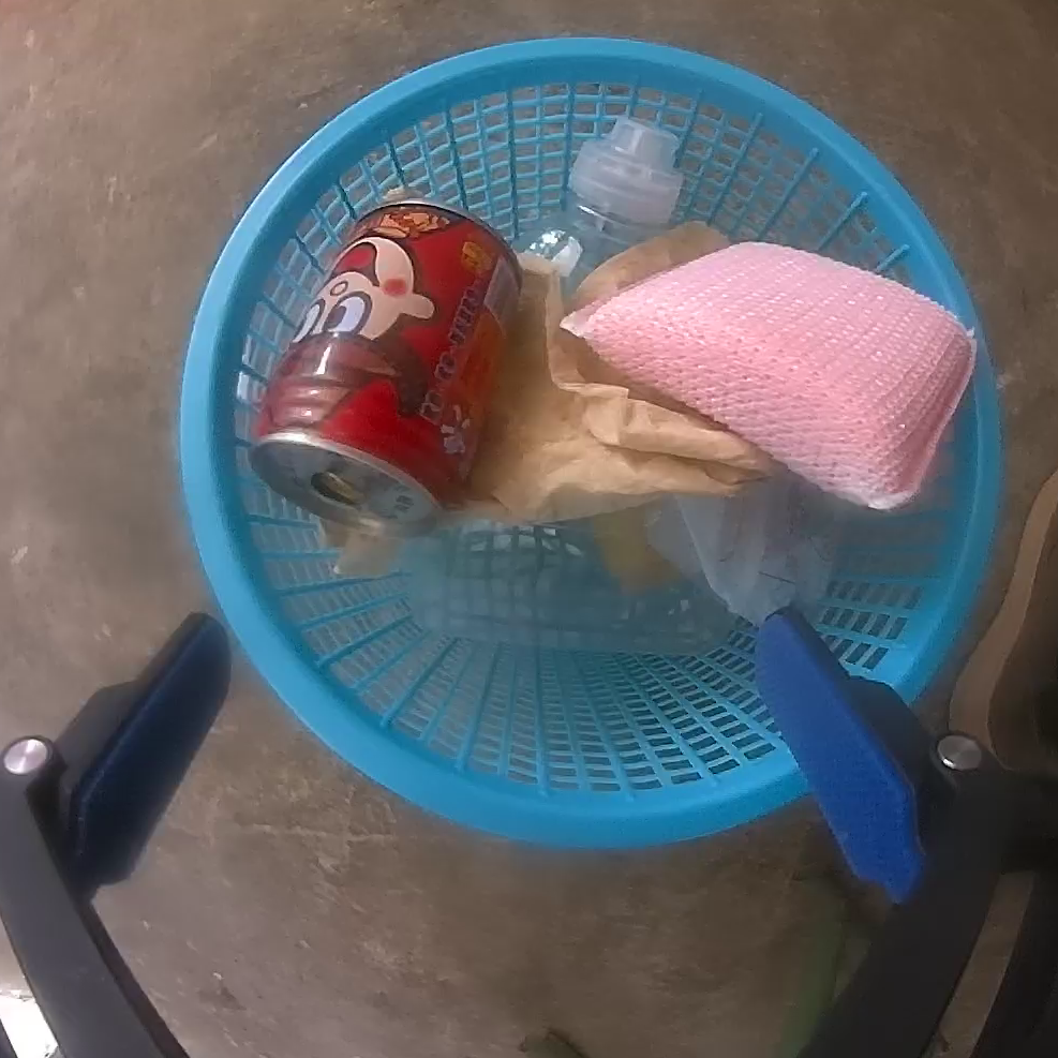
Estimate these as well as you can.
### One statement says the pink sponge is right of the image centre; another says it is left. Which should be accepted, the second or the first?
the first

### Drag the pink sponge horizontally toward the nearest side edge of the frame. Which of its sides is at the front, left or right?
right

